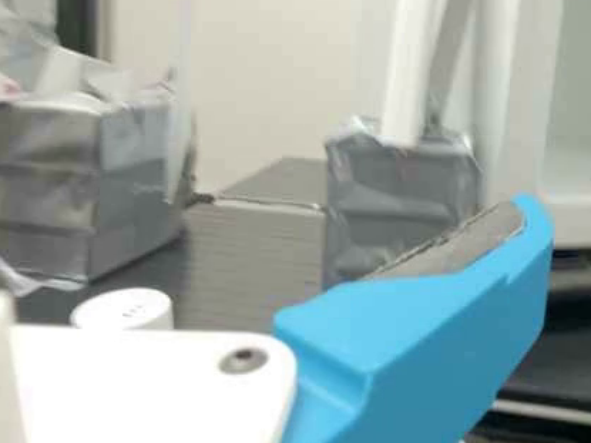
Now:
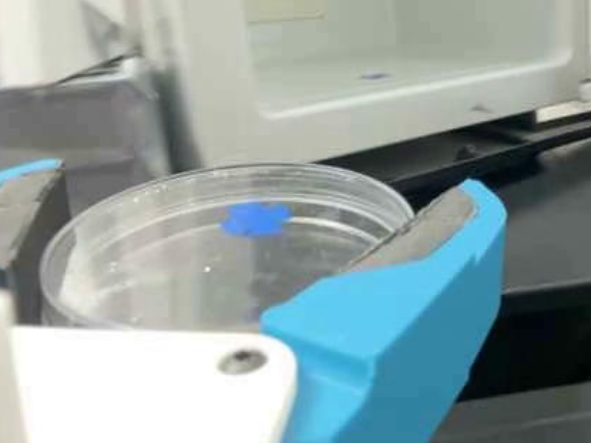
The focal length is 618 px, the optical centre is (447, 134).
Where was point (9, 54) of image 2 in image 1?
[393, 120]
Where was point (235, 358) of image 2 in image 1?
on the gripper
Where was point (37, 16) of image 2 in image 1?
[418, 94]
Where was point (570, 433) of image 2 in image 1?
out of view
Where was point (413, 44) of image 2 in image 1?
out of view
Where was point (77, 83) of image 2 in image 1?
[431, 149]
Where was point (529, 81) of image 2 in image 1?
out of view
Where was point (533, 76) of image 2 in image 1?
out of view
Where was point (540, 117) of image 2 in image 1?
out of view
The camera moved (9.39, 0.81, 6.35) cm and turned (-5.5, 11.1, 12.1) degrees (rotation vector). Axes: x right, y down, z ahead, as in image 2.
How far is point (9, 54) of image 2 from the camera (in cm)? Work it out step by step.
Match in image 1: (393, 120)
Lens distortion: too large to triangulate
Depth by eye ≈ 28.6 cm
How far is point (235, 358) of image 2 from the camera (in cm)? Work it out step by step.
Match in image 1: it moves with the camera, so can't triangulate
Depth by eye ≈ 6.9 cm
